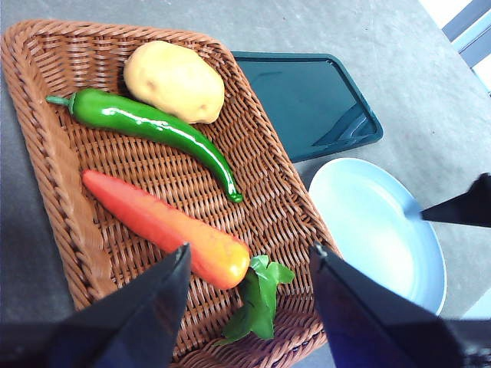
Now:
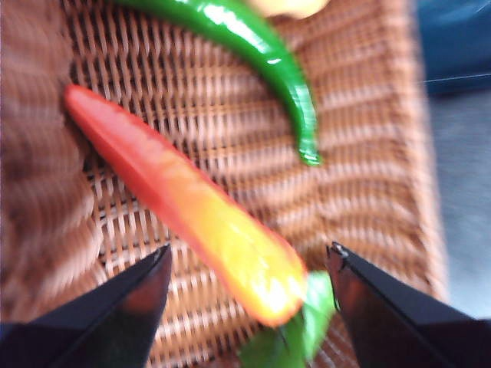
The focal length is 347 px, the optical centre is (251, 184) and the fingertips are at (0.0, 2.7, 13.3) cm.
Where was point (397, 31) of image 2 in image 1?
[262, 116]
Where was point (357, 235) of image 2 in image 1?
[282, 237]
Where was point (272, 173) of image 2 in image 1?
[216, 212]
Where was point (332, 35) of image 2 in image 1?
[230, 128]
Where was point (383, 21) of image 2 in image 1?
[254, 114]
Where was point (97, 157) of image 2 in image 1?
[104, 213]
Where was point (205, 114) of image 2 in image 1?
[164, 183]
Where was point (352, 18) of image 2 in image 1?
[238, 117]
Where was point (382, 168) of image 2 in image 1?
[280, 189]
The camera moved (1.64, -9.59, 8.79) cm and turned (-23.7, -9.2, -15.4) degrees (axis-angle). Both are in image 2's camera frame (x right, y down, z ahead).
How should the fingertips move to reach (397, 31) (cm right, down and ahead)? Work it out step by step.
Same point in image 1: (262, 116)
Lens distortion: small
Without the rotation = (262, 116) rotated by (23.7, 9.2, 15.4) degrees = (370, -44)
Shift in y = -44 - 31 = -75 px
Pixels from centre = -44 - 184 = -228 px
Depth = (focal length · move down - pixels from centre · move ahead) / shift = (347 · (-9.59) - (-228) · 8.79) / (-75) = (-3327.73 - (-2004.12)) / (-75) = -1323.61 / (-75) = 17.6 cm
Right of the camera = (x - centre x) · depth / focal length = (397 - 251) · 17.6 / 347 = 7.4 cm
Down from the camera = (y - centre y) · depth / focal length = (31 - 184) · 17.6 / 347 = -7.8 cm
From the fingertips = (right, down, depth) - fingertips = (7.4, -7.8, 17.6) - (0.0, 2.7, 13.3) = (7.4, -10.5, 4.3) cm
Between the fingers? no
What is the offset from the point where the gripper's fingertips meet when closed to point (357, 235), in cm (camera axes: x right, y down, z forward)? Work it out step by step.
Same point in image 1: (282, 237)
Lens distortion: small
Without the rotation = (282, 237) rotated by (23.7, 9.2, 15.4) degrees = (345, 107)
Shift in y = 107 - 235 = -128 px
Pixels from centre = 107 - 184 = -77 px
Depth = (focal length · move down - pixels from centre · move ahead) / shift = (347 · (-9.59) - (-77) · 8.79) / (-128) = (-3327.73 - (-676.83)) / (-128) = -2650.9 / (-128) = 20.7 cm
Right of the camera = (x - centre x) · depth / focal length = (357 - 251) · 20.7 / 347 = 6.3 cm
Down from the camera = (y - centre y) · depth / focal length = (235 - 184) · 20.7 / 347 = 3.0 cm
From the fingertips = (right, down, depth) - fingertips = (6.3, 3.0, 20.7) - (0.0, 2.7, 13.3) = (6.3, 0.3, 7.4) cm
Between the fingers? no
